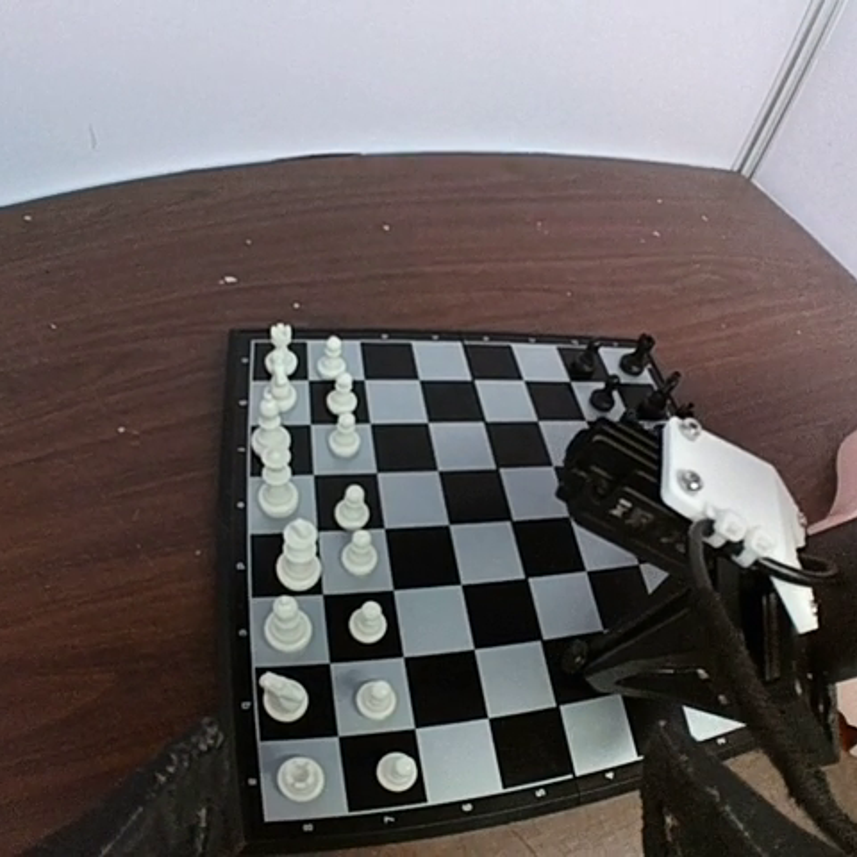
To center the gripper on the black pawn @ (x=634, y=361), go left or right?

I'm going with right.

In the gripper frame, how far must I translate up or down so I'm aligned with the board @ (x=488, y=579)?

Go 8.4cm down.

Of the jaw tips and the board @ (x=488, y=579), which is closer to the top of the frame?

The board @ (x=488, y=579) is nearer the top of the frame than the jaw tips.

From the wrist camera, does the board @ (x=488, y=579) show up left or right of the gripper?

The board @ (x=488, y=579)? right.

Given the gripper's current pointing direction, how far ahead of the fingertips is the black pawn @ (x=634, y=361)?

31.1cm from the fingertips.

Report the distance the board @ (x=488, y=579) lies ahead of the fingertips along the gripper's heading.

16.2cm along the approach axis.

